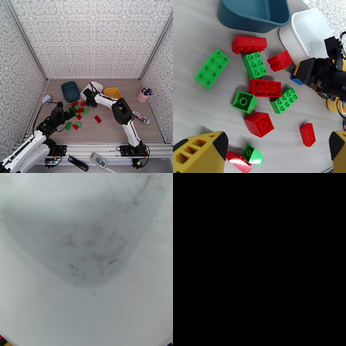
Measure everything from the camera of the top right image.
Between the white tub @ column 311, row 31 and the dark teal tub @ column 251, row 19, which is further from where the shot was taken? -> white tub
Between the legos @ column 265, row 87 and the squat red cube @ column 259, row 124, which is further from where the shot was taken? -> legos
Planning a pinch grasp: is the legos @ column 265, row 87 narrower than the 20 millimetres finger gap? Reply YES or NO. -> NO
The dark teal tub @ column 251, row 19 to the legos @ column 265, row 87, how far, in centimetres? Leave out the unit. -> 12.8
